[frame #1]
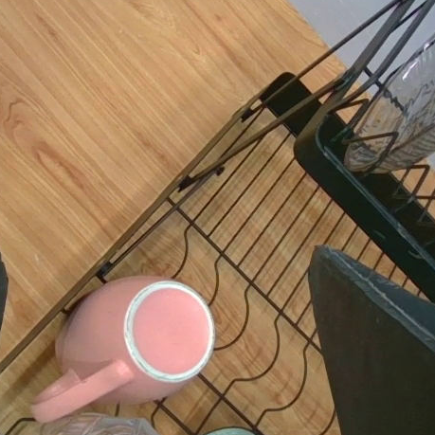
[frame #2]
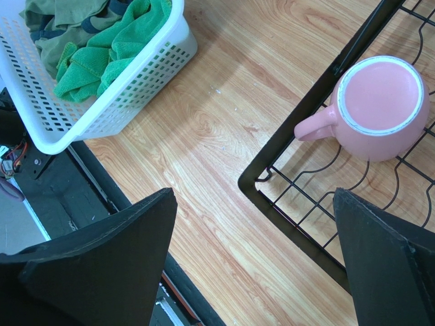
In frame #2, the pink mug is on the right.
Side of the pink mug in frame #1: left.
